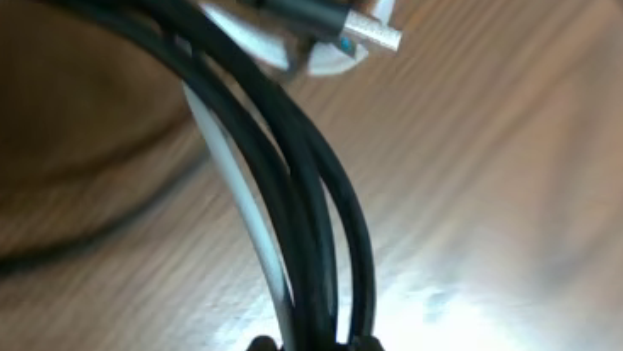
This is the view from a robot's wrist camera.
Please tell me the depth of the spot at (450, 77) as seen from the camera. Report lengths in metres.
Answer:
0.218
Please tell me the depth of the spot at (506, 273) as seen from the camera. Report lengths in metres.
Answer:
0.230
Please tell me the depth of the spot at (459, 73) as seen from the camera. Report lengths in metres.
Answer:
0.219
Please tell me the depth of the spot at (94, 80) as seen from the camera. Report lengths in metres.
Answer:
0.180
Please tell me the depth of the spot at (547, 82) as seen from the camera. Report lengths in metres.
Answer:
0.232
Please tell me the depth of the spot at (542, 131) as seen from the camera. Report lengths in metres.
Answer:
0.232
